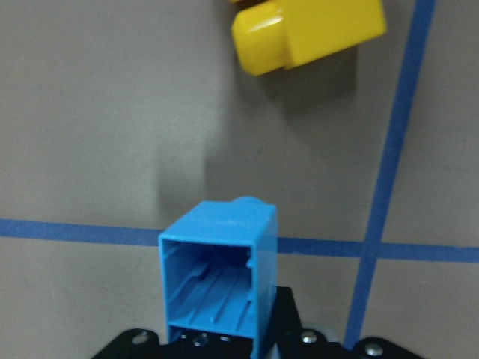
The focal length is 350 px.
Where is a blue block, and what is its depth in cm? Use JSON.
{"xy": [218, 252], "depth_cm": 15.8}
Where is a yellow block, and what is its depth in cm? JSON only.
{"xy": [278, 34], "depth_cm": 14.1}
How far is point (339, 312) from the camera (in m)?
0.207
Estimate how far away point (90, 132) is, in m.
0.172
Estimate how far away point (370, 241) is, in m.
0.197
